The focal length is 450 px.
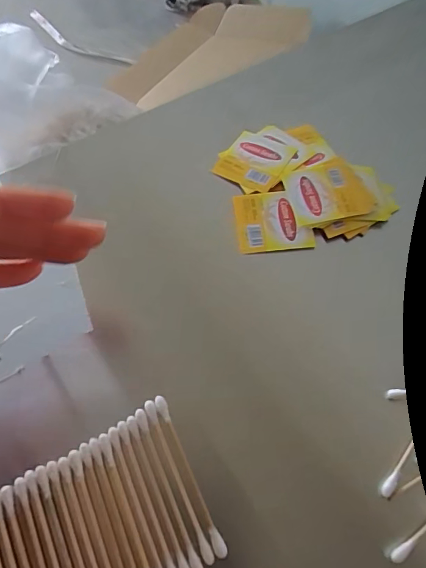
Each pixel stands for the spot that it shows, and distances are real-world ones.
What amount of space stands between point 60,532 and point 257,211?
0.191 m

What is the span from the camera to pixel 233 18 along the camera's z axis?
1.053 metres

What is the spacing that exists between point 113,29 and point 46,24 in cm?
15.6

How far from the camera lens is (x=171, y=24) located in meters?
1.077

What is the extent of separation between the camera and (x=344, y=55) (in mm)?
338

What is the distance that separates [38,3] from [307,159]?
1.046 metres

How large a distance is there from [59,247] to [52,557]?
12.9 centimetres

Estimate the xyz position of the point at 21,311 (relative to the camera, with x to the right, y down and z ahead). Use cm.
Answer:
(-10.0, 1.4, 23.6)

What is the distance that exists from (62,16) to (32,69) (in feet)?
1.320

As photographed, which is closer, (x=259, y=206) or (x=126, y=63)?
(x=259, y=206)

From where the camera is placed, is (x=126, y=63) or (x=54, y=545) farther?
(x=126, y=63)

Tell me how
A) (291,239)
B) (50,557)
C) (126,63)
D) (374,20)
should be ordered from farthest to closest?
(126,63) → (374,20) → (291,239) → (50,557)

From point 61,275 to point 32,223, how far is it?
7.1 centimetres

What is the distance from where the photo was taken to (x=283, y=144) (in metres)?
0.293

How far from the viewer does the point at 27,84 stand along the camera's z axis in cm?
64.9

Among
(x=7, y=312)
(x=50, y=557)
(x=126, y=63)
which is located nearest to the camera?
(x=50, y=557)

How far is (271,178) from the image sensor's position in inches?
10.95

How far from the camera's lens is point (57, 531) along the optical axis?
18.9 centimetres

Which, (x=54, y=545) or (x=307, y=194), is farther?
(x=307, y=194)

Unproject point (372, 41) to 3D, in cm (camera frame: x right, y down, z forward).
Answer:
(12.1, -18.3, 33.9)

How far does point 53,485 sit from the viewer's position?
0.196m

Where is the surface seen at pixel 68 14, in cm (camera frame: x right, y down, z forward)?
(-33.0, -61.7, 102.8)

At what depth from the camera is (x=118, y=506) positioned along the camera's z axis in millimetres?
194
